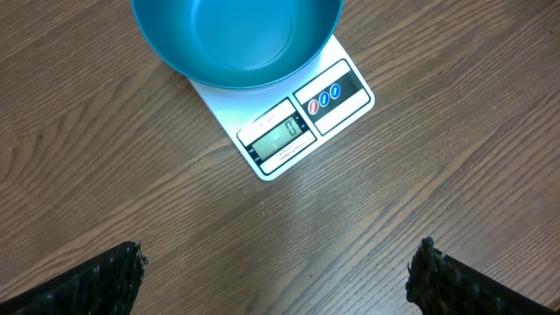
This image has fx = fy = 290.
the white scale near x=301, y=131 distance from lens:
302 millimetres.
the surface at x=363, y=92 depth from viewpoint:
305 millimetres.
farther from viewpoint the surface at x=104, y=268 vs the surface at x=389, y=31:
The surface at x=389, y=31.
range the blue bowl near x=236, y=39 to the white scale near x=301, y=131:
115 millimetres.
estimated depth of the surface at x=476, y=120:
325 millimetres.
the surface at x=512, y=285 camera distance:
319 millimetres.
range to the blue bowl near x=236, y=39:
291 millimetres.
